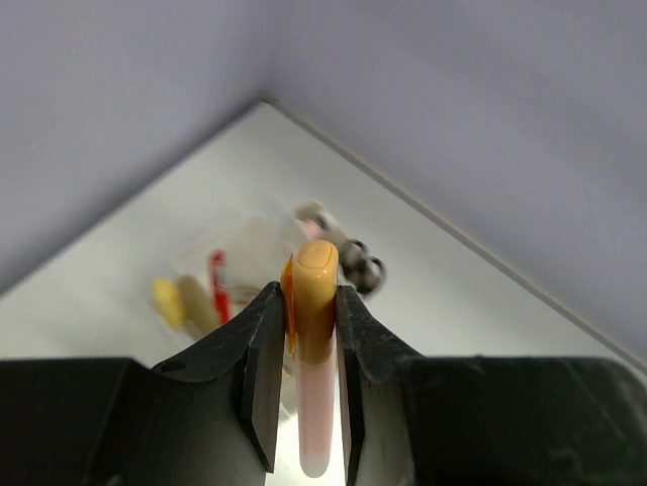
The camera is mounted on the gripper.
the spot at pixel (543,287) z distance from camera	73.5 cm
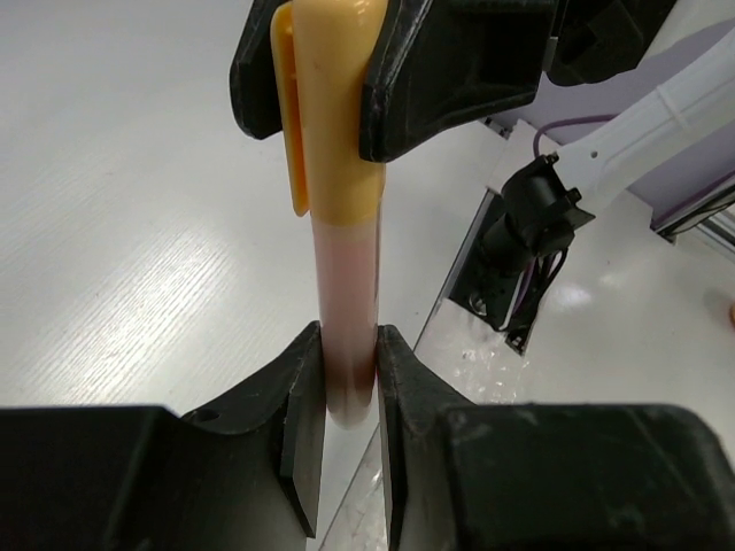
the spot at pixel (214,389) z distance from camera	38.2 cm
